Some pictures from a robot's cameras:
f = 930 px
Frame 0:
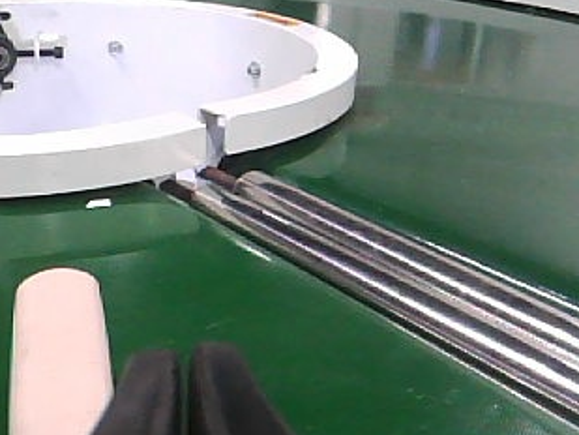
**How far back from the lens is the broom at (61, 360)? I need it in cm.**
35.9 cm

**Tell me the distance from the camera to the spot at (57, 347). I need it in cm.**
36.7 cm

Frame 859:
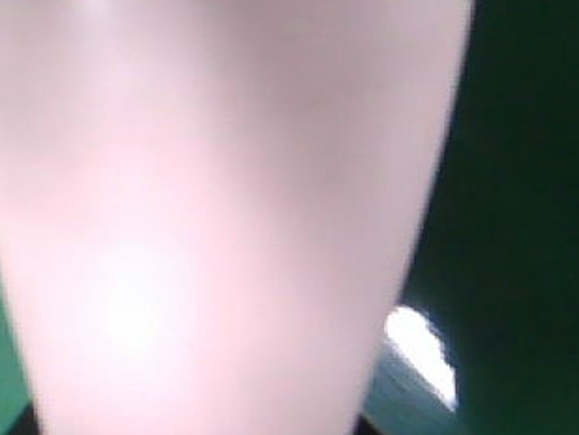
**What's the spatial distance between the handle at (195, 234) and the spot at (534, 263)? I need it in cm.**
11.9 cm

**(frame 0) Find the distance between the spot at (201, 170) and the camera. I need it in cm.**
71.1 cm

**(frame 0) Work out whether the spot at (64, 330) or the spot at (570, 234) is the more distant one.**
the spot at (570, 234)

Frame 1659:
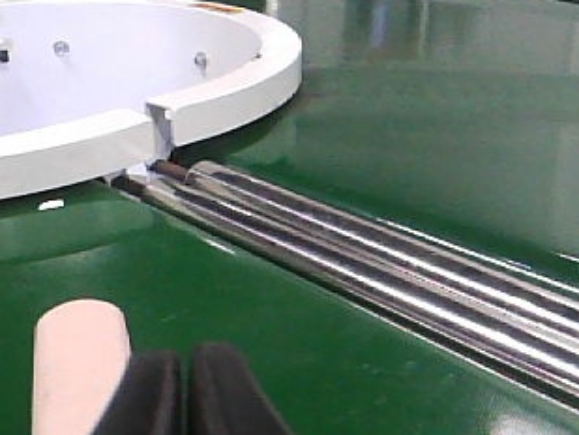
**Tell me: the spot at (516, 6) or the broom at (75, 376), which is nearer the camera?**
the broom at (75, 376)

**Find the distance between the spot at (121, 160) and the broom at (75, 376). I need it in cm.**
34.0 cm

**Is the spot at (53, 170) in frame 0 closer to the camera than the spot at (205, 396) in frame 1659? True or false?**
false

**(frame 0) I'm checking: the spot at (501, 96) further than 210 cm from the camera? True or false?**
false

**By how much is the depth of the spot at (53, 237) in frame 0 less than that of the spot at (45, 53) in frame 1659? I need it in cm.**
55.1 cm

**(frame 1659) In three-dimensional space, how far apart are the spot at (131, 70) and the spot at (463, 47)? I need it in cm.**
39.0 cm

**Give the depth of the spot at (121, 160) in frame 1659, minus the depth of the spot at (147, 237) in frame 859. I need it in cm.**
59.6 cm

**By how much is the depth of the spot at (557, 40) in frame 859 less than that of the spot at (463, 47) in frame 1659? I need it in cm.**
90.7 cm

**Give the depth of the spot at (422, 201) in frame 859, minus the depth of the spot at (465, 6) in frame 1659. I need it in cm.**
-119.6 cm

